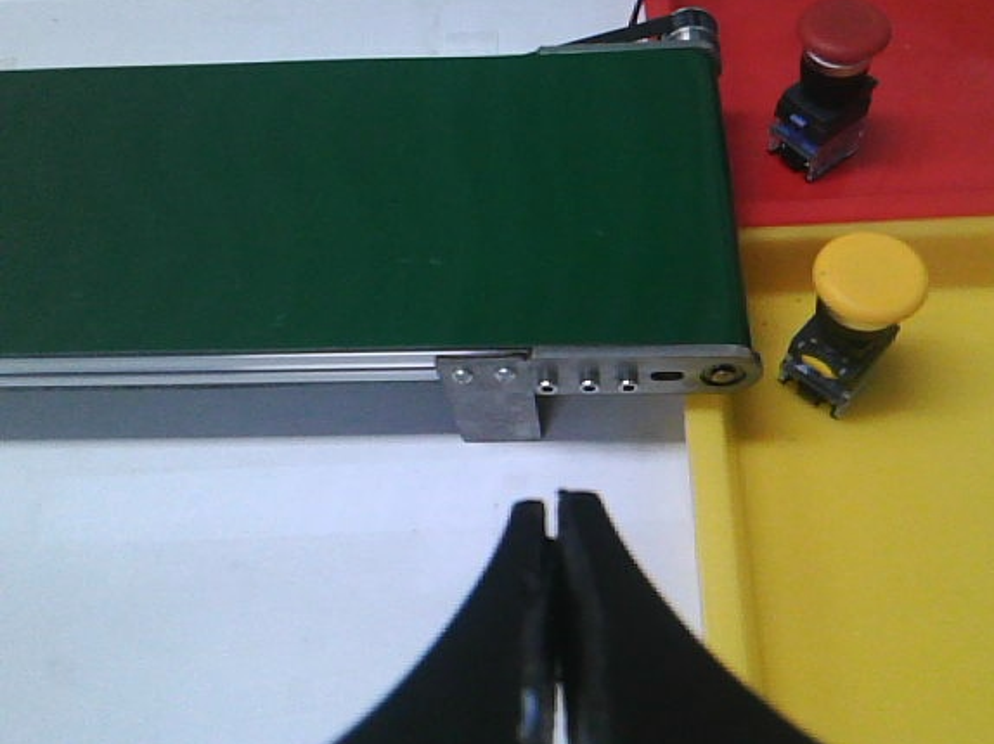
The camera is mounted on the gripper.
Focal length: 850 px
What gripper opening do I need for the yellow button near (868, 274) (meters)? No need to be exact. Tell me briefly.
0.04 metres
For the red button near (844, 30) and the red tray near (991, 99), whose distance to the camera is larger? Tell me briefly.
The red tray is the farther one.
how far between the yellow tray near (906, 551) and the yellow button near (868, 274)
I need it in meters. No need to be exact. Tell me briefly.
Just about 0.11 metres.
